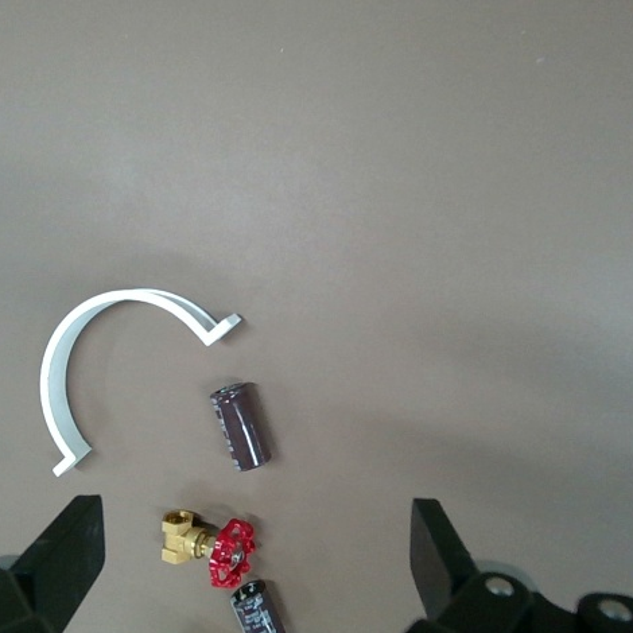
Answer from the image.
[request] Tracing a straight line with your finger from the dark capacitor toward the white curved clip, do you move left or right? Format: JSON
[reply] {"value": "left"}
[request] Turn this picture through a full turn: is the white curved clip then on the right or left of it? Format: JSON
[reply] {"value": "left"}
